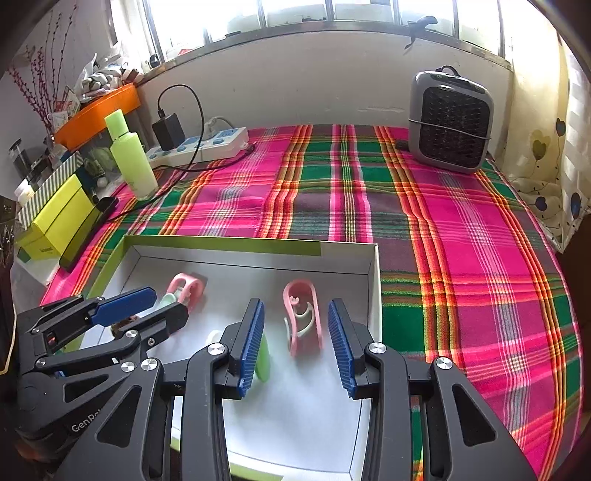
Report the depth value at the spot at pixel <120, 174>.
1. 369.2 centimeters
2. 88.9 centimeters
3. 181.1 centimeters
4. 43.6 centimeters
4
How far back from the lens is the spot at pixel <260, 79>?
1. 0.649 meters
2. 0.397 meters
2
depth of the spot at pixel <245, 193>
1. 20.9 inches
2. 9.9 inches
2
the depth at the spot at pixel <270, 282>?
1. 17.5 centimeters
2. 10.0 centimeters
1
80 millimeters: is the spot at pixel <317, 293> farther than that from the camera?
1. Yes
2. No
1
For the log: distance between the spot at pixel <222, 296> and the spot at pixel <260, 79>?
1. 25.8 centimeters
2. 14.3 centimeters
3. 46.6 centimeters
3
